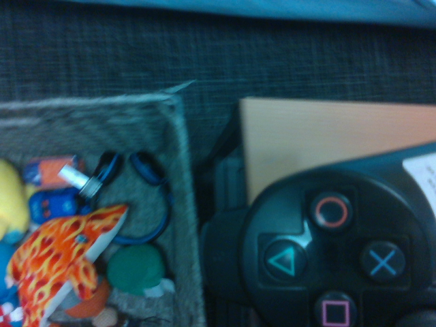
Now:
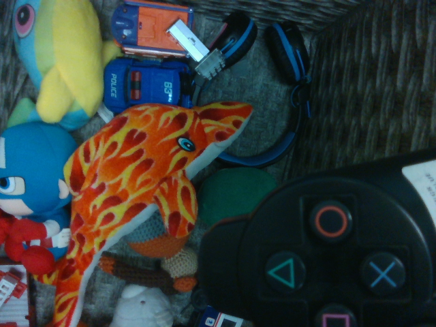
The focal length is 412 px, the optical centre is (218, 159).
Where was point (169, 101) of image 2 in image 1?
[69, 213]
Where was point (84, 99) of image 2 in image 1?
[16, 222]
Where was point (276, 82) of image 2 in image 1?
[149, 184]
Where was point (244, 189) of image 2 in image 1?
[130, 261]
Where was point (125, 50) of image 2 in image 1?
[38, 187]
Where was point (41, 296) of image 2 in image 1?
out of view
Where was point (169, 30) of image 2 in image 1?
[61, 172]
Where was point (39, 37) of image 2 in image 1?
out of view
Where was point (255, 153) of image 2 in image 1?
[145, 234]
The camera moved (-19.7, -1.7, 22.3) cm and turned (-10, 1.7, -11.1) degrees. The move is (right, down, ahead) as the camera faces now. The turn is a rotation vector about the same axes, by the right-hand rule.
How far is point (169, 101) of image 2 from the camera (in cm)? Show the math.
Match in image 1: (69, 213)
Lens distortion: small
Without the rotation = (69, 213) rotated by (10, -1.7, 11.1) degrees = (55, 110)
Shift in x = 55 - 169 = -114 px
Pixels from centre = 55 - 218 = -163 px
Depth = (focal length * move right - pixels from centre * move ahead) / shift = (412 * (-19.7) - (-163) * 22.3) / (-114) = (-8116.4 - (-3634.9)) / (-114) = -4481.5 / (-114) = 39.3 cm
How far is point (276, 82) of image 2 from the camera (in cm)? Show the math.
Match in image 1: (149, 184)
Lens distortion: small
Without the rotation = (149, 184) rotated by (10, -1.7, 11.1) degrees = (139, 97)
Shift in x = 139 - 276 = -137 px
Pixels from centre = 139 - 218 = -79 px
Depth = (focal length * move right - pixels from centre * move ahead) / shift = (412 * (-19.7) - (-79) * 22.3) / (-137) = (-8116.4 - (-1761.7)) / (-137) = -6354.7 / (-137) = 46.4 cm
